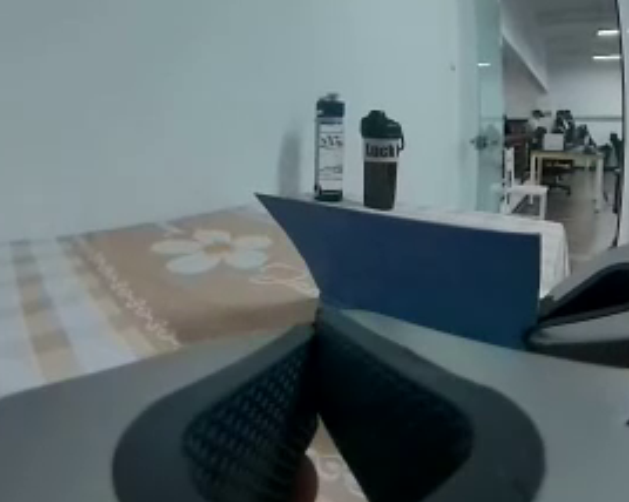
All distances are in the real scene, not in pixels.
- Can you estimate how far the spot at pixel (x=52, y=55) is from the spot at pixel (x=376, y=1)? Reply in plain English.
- The direct distance between the spot at pixel (x=376, y=1) and the spot at pixel (x=52, y=55) works out to 102.5 cm.
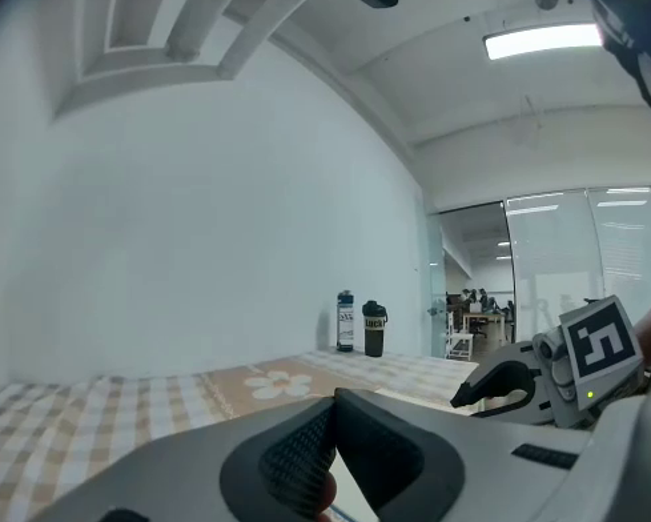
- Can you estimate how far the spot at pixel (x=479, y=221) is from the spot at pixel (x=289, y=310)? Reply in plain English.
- The direct distance between the spot at pixel (x=289, y=310) and the spot at pixel (x=479, y=221) works out to 365.5 cm.
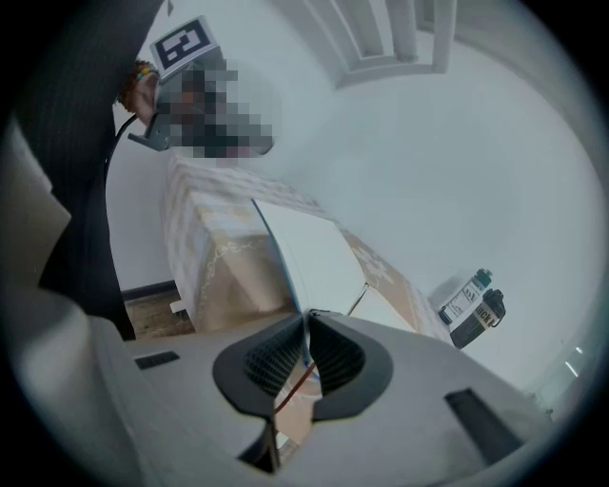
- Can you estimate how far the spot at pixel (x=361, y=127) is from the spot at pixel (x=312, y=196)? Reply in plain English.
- The direct distance between the spot at pixel (x=312, y=196) and the spot at pixel (x=361, y=127) works out to 44.8 cm.
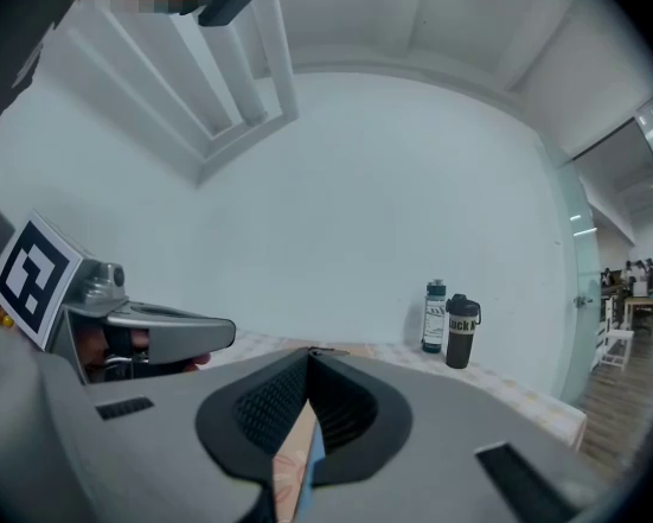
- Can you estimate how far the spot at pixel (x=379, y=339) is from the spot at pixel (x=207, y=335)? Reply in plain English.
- The direct distance between the spot at pixel (x=207, y=335) and the spot at pixel (x=379, y=339) works out to 69.3 cm.
